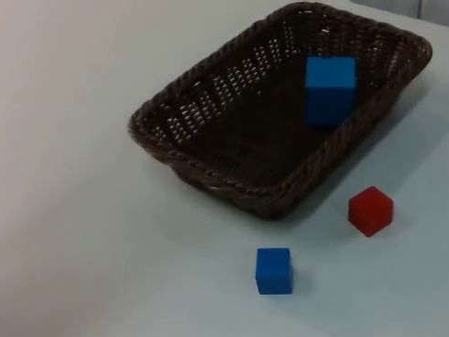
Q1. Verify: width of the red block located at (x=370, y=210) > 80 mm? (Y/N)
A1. N.

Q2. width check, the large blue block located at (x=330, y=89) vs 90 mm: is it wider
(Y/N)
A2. N.

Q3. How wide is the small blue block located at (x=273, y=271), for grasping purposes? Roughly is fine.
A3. The estimated width of the small blue block located at (x=273, y=271) is 29 mm.

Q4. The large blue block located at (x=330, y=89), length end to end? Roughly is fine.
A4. The true length of the large blue block located at (x=330, y=89), not its pixel size, is 70 mm.

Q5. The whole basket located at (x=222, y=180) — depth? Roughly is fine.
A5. The whole basket located at (x=222, y=180) lies at roughly 489 mm from the camera.

